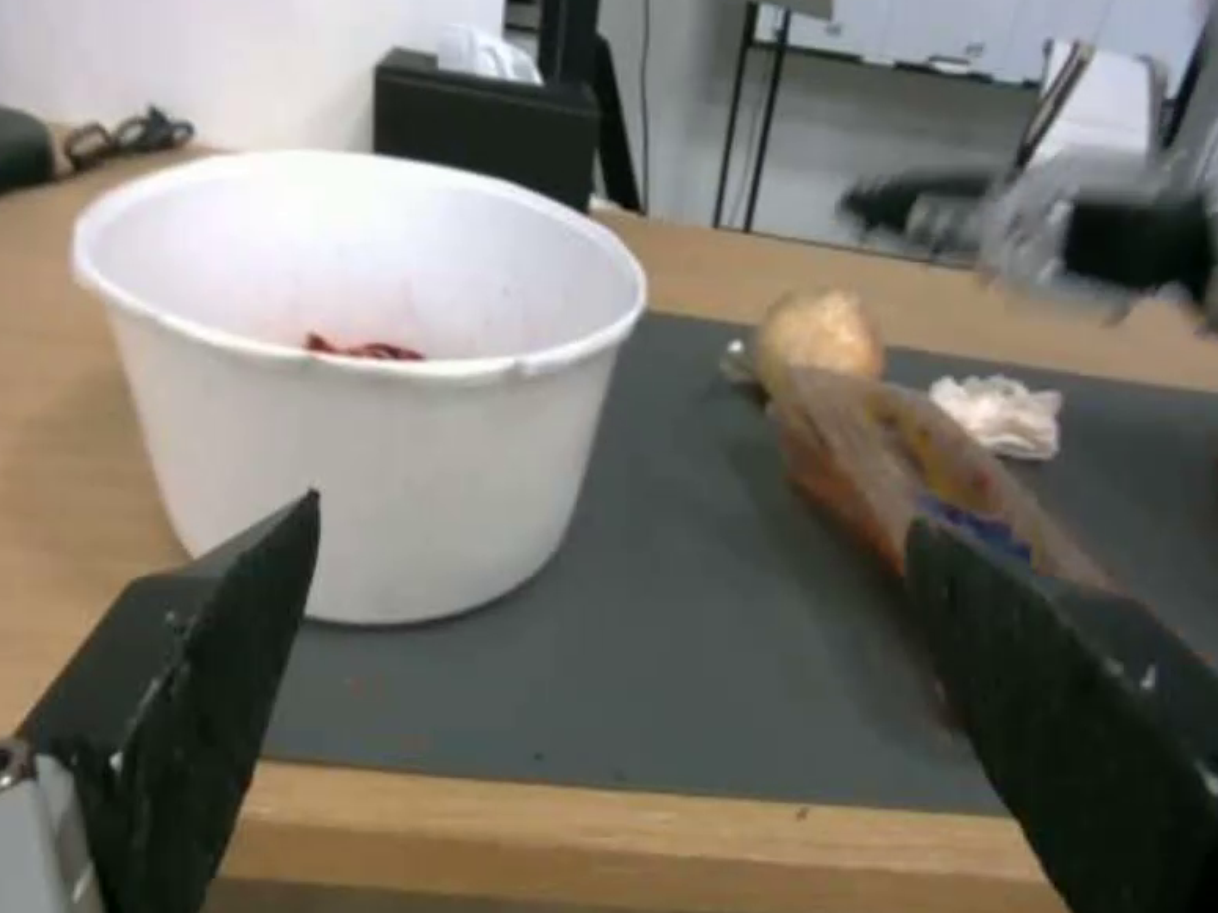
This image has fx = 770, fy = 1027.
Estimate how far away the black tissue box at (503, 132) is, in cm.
68.1
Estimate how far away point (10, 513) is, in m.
0.331
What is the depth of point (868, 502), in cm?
38.4
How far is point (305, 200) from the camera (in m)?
0.414
